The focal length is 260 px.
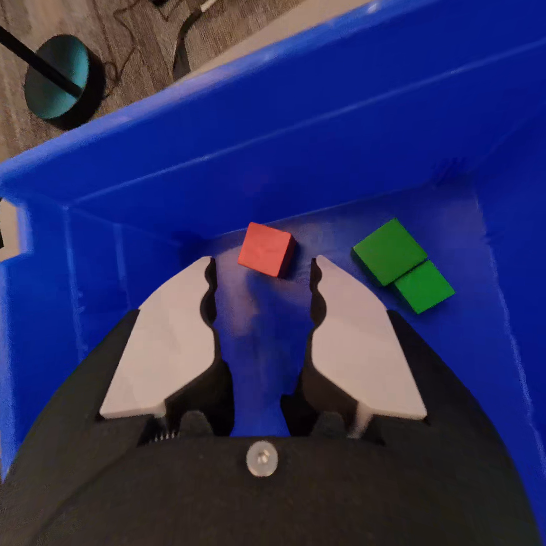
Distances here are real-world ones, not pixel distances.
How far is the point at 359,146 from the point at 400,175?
0.141ft

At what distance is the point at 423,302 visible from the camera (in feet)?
0.423

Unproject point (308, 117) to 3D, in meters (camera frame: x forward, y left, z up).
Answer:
(0.091, -0.012, 0.053)

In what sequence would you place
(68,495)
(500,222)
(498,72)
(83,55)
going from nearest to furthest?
(68,495), (498,72), (500,222), (83,55)

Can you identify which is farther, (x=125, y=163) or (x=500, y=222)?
(x=500, y=222)

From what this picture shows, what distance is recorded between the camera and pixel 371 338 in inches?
3.15

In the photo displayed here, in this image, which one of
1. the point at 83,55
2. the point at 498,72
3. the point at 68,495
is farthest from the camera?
the point at 83,55

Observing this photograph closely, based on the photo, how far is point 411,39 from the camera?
71 millimetres

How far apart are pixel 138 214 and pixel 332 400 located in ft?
0.415

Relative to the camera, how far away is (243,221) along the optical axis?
165mm

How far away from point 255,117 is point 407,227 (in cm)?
10.8

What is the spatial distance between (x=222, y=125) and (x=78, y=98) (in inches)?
56.51

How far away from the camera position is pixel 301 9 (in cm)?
17.9

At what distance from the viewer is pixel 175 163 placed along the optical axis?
0.102 meters

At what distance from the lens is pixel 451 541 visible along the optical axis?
0.040 metres

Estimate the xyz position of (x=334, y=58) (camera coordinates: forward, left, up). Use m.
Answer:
(0.072, -0.016, 0.058)

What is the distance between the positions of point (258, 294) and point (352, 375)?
0.107 m

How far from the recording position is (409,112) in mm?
98

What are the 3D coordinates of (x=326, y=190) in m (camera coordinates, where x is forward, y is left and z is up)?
(0.143, -0.029, 0.045)

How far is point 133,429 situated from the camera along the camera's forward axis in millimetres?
55

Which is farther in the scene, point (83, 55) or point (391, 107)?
point (83, 55)

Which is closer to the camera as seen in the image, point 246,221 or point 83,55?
point 246,221

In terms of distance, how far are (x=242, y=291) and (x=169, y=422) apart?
113mm
